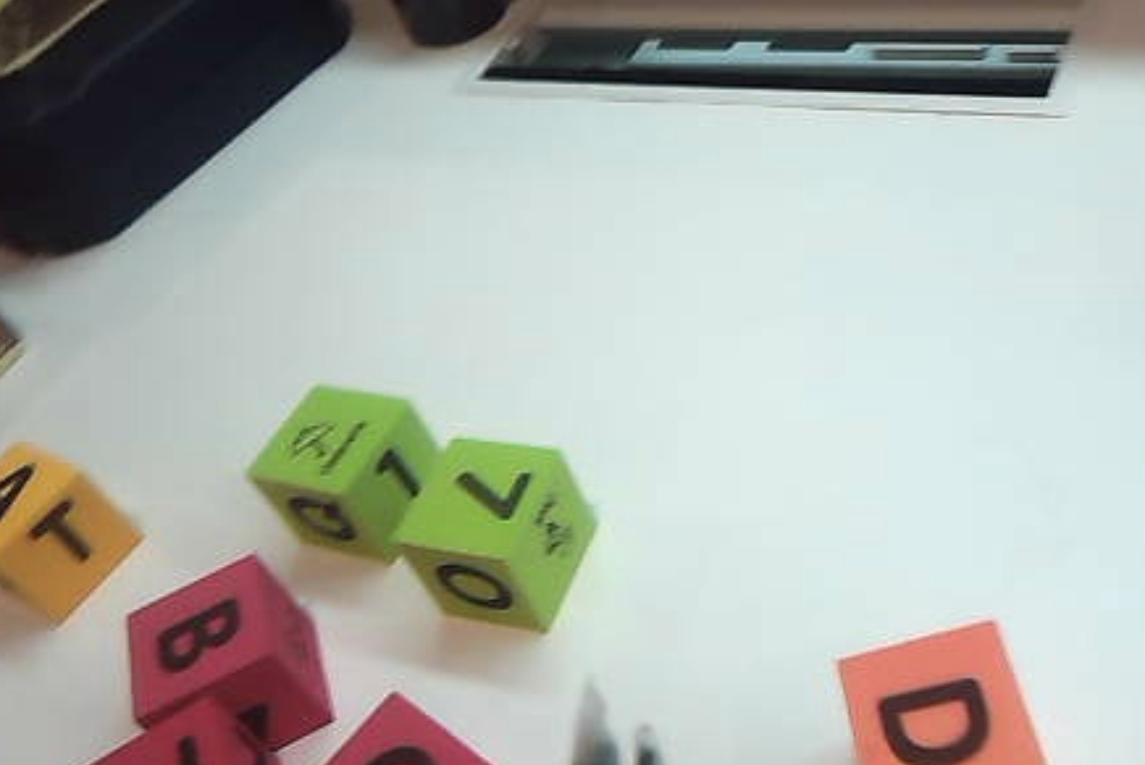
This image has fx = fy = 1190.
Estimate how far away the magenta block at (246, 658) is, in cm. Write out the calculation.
Real span ≈ 7.0 cm
Opposite edges: (134, 715), (313, 626)
Span in the image = √((313 - 134)² + (715 - 626)²) = 200 px
Distance from the camera = focal length × real span / span in the image = 1190 × 7.0 / 200 = 41.6 cm
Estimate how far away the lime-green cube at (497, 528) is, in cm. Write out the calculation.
Real span ≈ 7.1 cm
Opposite edges: (459, 613), (534, 448)
Span in the image = √((534 - 459)² + (613 - 448)²) = 181 px
Distance from the camera = focal length × real span / span in the image = 1190 × 7.1 / 181 = 46.7 cm
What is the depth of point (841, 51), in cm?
71.2
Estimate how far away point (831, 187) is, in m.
0.62
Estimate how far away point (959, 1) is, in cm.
71.4
